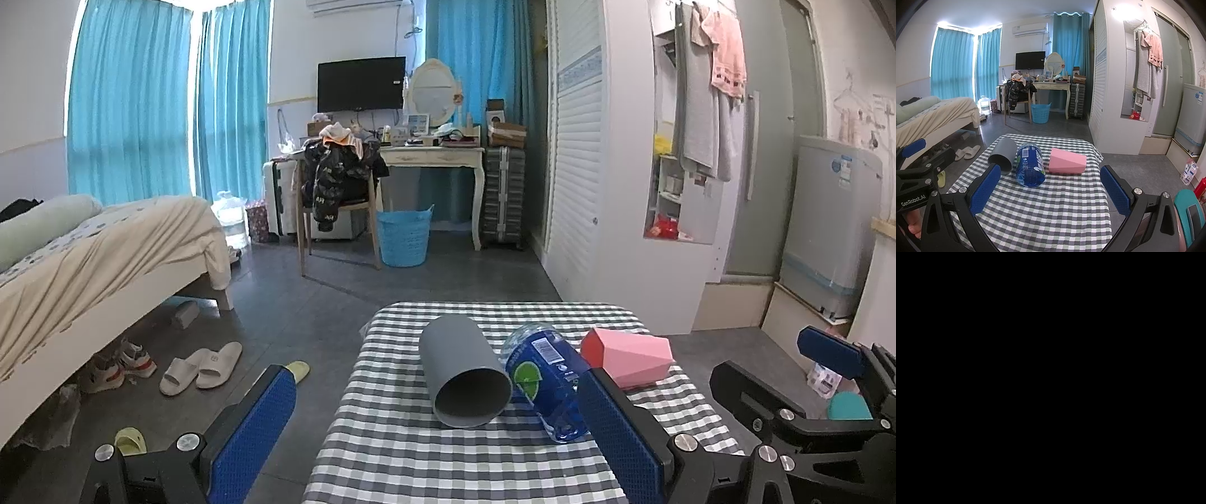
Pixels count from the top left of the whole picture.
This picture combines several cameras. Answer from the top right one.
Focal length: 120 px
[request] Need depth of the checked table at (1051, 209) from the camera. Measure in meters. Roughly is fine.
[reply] 0.21 meters or so.
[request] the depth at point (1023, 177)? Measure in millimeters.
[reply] Maybe 253 millimeters.
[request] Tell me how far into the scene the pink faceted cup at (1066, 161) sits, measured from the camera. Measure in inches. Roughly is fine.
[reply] Maybe 12 inches.
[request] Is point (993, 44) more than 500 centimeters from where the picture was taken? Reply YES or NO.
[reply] NO
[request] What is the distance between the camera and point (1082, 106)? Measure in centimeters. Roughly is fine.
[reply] I'd say 225 centimeters.
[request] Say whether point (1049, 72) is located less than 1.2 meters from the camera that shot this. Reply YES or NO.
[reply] NO
